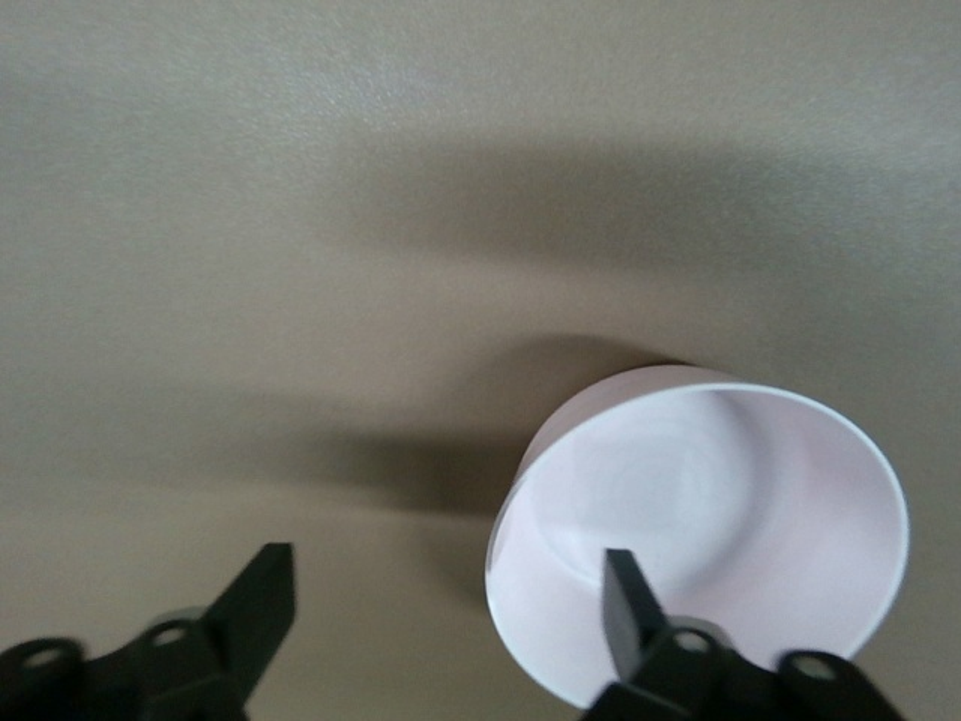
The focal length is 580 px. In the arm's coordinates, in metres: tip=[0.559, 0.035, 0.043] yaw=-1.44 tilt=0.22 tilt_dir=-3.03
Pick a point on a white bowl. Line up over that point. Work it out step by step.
White bowl: pixel (759, 511)
Spot straight below the gripper: (456, 499)
Error right in the picture ~ 0.106 m
Error up in the picture ~ -0.004 m
Picture right, in the arm's axes = (cos(yaw), sin(yaw)) = (cos(-1.44), sin(-1.44)) = (0.130, -0.991)
Picture up, in the arm's axes = (-sin(yaw), cos(yaw)) = (0.991, 0.130)
Move = error right * picture right + error up * picture up = 0.106 * (0.130, -0.991) + (-0.004) * (0.991, 0.130) = (0.010, -0.106) m
New position = tip + move = (0.559, 0.035) + (0.010, -0.106) = (0.569, -0.071) m
Length of the move = sqrt(0.010**2 + (-0.106)**2) = 0.106 m
Already lined up (within 0.02 m)? 0.106 >= 0.02, so no
